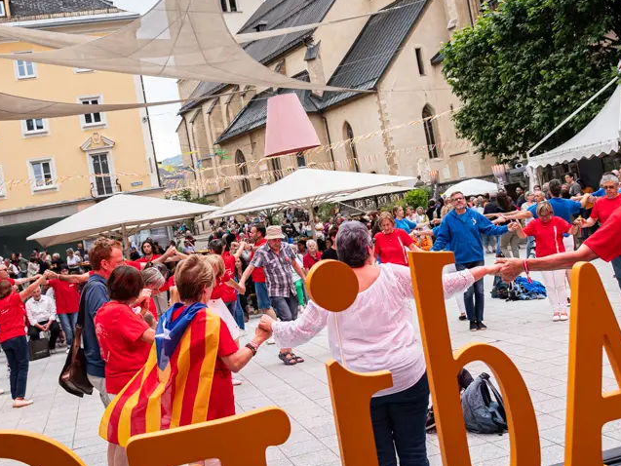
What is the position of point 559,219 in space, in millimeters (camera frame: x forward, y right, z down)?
(9314, 3155, -169)

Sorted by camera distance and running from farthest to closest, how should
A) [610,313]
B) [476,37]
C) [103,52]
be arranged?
[476,37] → [103,52] → [610,313]

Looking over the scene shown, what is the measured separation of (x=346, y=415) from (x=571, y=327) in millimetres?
1077

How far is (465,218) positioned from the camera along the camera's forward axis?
32.4 ft

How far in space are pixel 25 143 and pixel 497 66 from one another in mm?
24101

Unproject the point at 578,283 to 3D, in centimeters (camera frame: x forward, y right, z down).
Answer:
(317, 116, 22)

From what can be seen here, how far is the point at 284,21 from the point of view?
53471 millimetres

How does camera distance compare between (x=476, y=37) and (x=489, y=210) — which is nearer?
(x=489, y=210)

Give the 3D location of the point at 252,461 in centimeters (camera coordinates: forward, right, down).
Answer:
(288, -23, 90)

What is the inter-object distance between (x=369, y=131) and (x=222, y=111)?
783 inches

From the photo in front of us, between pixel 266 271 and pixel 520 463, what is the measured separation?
742 cm

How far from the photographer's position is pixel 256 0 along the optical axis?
61236 mm

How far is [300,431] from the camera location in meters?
6.15

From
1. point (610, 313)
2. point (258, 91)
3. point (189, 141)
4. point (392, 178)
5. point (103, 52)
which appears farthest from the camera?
point (189, 141)

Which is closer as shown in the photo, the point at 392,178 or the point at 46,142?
the point at 392,178

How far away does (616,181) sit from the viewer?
8183mm

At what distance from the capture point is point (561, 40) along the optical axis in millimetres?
22150

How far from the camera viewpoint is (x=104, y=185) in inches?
1489

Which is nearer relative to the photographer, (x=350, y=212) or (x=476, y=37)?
(x=476, y=37)

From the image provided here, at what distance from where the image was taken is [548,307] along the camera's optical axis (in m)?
10.7

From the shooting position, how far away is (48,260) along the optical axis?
20508 millimetres

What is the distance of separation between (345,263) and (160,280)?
9.10ft

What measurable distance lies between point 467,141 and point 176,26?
3114 cm
